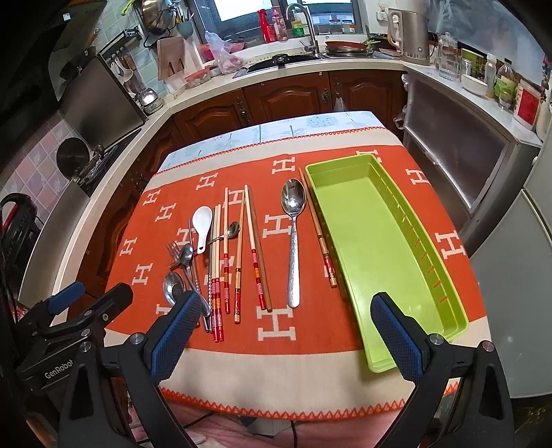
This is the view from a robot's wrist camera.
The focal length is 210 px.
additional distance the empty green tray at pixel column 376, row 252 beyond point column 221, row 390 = 66 millimeters
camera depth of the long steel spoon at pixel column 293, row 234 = 305 millimeters
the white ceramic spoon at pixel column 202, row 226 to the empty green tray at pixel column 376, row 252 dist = 280 millimeters
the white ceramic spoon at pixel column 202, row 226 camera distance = 347 millimeters
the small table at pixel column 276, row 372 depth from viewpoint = 206 millimeters
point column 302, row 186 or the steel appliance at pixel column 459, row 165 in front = Point column 302, row 186
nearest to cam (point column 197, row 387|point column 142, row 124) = Point column 197, row 387
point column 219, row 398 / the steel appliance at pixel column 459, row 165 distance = 865 millimeters
